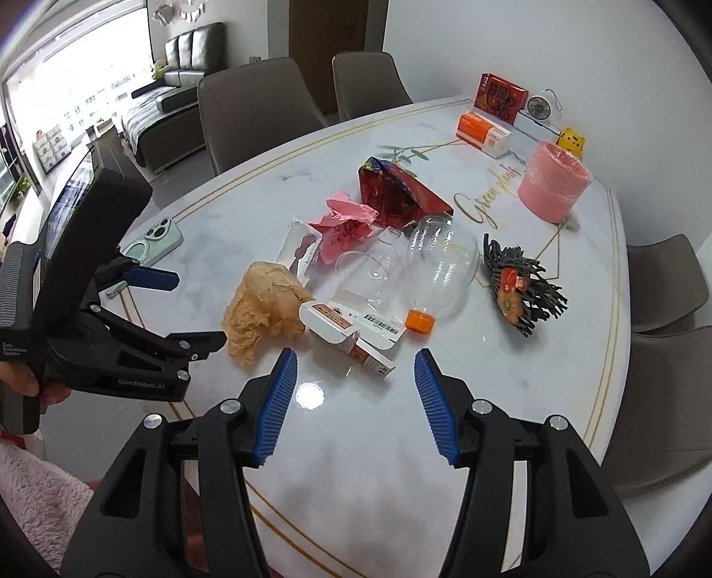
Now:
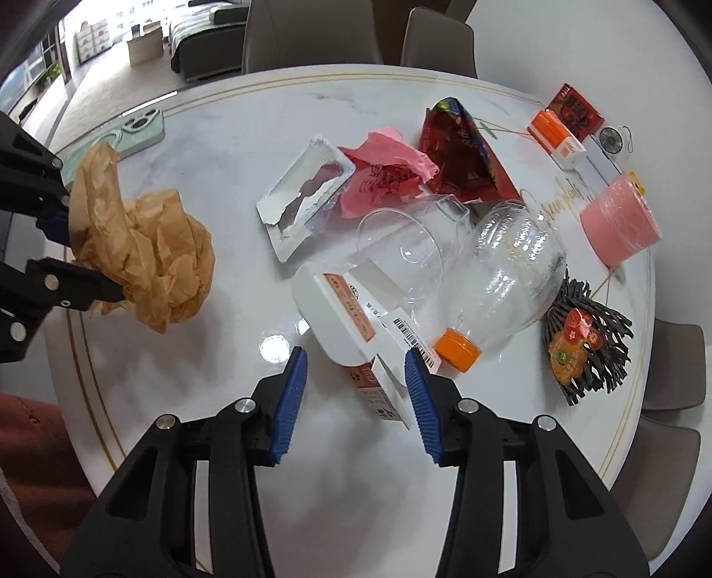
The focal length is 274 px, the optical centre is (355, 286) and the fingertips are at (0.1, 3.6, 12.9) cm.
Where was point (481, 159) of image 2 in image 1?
[405, 193]
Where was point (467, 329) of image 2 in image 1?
[423, 307]
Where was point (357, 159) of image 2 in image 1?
[322, 226]
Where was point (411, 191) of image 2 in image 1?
[364, 232]
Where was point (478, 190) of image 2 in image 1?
[411, 214]
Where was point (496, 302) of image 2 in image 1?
[444, 282]
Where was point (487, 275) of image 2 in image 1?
[433, 268]
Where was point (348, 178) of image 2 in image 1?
[320, 241]
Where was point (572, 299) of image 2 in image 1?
[501, 263]
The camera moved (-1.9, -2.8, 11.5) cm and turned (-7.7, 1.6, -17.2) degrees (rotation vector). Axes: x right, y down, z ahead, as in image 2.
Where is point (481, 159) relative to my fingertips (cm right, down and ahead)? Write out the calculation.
Match in image 1: (405, 193)
Lens distortion: too large to triangulate
Estimated depth ~ 21.8 cm
Right of the camera ~ 11.9 cm
Down from the camera ~ -12.0 cm
From the fingertips = (right, down, depth) - fingertips = (11.9, -12.0, 21.8) - (0.1, 3.6, 12.9) = (11.8, -15.6, 8.9) cm
Would closing now pinch that exact spot? no
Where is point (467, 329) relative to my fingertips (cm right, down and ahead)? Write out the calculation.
Match in image 1: (423, 307)
Lens distortion: too large to triangulate
Estimated depth ~ 18.8 cm
Right of the camera ~ 8.2 cm
Down from the camera ~ 3.2 cm
From the fingertips = (right, down, depth) - fingertips = (8.2, 3.2, 18.8) - (0.1, 3.6, 12.9) = (8.1, -0.4, 5.9) cm
Would closing now pinch that exact spot? no
